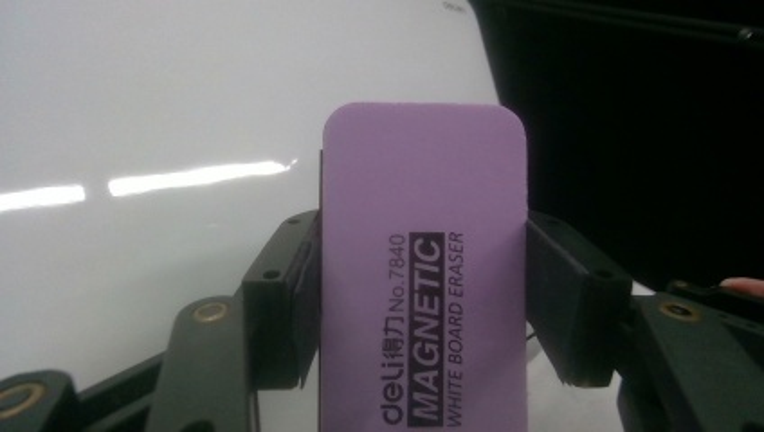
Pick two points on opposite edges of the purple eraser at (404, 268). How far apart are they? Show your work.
Physical size ~ 4.4 cm
Opposite edges: (323, 268), (523, 268)
Apparent size = 523 - 323 = 200 px
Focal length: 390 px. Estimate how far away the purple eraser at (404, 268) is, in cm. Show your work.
Depth = focal length * physical size / apparent size = 390 * 4.4 / 200 = 8.6 cm
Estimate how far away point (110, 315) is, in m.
0.142
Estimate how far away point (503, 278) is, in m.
0.086
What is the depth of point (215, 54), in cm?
18.6
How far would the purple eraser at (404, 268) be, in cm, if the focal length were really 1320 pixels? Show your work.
Depth = focal length * physical size / apparent size = 1320 * 4.4 / 200 = 29.0 cm
